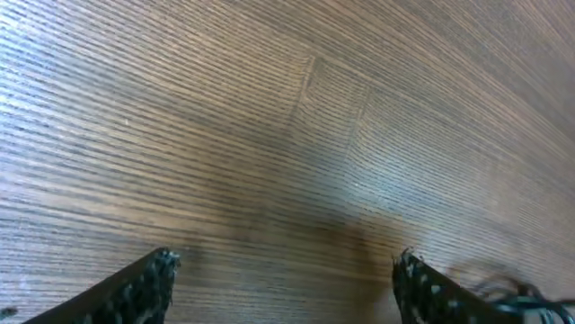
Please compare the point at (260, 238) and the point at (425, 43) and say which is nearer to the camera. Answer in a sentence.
Of the point at (260, 238) and the point at (425, 43), the one in front from the camera's view is the point at (260, 238).

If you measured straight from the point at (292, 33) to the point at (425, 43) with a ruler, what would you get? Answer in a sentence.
distance from the point at (292, 33) to the point at (425, 43) is roughly 8.8 cm

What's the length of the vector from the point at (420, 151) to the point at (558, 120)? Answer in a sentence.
The real-world distance between the point at (420, 151) and the point at (558, 120) is approximately 16.9 cm.

